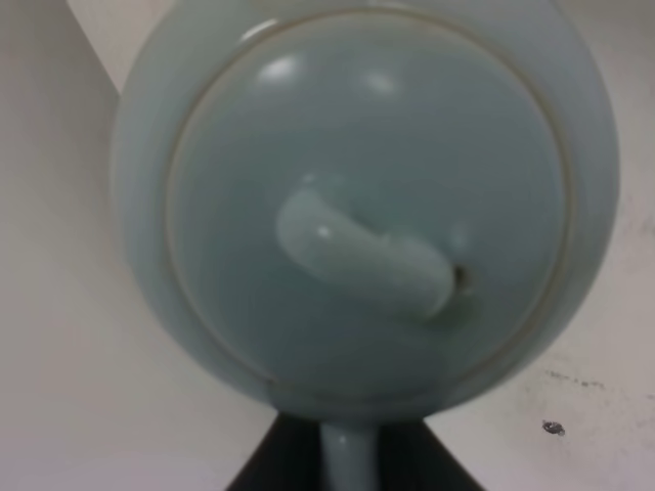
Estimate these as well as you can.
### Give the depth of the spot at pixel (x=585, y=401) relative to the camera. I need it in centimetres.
approx. 27.0 cm

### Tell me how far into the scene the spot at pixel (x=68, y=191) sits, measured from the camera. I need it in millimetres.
approx. 382 mm

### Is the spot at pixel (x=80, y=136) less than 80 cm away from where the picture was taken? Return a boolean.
true

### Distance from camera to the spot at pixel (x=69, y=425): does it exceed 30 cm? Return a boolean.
true

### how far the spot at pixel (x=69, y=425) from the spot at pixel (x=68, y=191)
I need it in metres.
approx. 0.161 m

